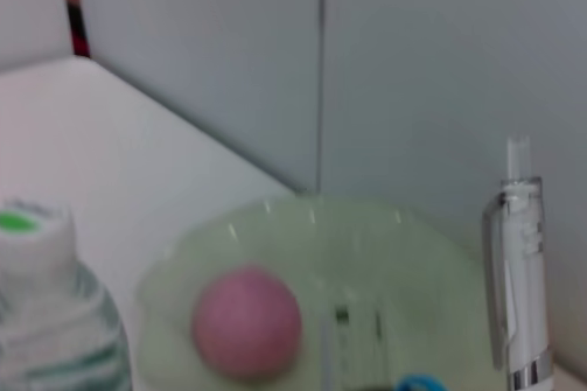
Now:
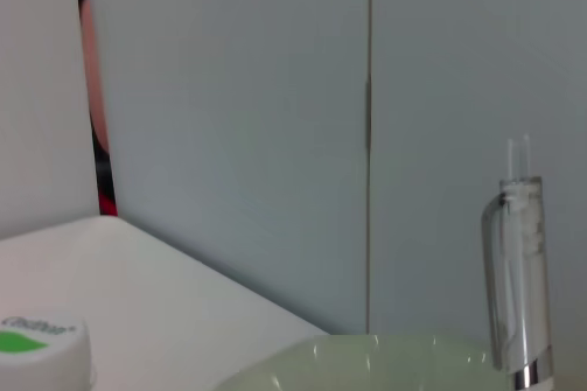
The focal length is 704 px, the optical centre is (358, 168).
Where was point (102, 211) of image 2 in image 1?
[75, 52]
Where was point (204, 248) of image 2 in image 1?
[174, 99]
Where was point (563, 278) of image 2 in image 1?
[481, 164]
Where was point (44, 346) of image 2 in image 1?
[39, 228]
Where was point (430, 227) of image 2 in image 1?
[376, 107]
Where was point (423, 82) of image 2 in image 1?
out of view
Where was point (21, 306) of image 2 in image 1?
[4, 145]
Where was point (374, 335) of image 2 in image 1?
[321, 197]
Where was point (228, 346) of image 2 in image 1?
[194, 194]
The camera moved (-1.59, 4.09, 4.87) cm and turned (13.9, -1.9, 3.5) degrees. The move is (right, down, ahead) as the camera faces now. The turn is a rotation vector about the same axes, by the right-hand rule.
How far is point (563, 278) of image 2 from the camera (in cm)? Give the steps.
In image 1: (481, 164)
Lens distortion: small
Without the rotation = (481, 164) rotated by (-13.9, 1.9, -3.5) degrees = (514, 330)
Disparity in y = 330 - 278 = 52 px
Pixels from centre = 330 - 168 = 162 px
Depth = (focal length * move down - pixels from centre * move ahead) / disparity = (704 * 4.09 - 162 * 4.87) / 52 = (2879.36 - 788.94) / 52 = 2090.42 / 52 = 40.2 cm
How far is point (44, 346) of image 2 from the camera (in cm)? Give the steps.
In image 1: (39, 228)
Lens distortion: small
Without the rotation = (39, 228) rotated by (-13.9, 1.9, -3.5) degrees = (60, 425)
Disparity in y = 425 - 346 = 79 px
Pixels from centre = 425 - 168 = 257 px
Depth = (focal length * move down - pixels from centre * move ahead) / disparity = (704 * 4.09 - 257 * 4.87) / 79 = (2879.36 - 1251.59) / 79 = 1627.77 / 79 = 20.6 cm
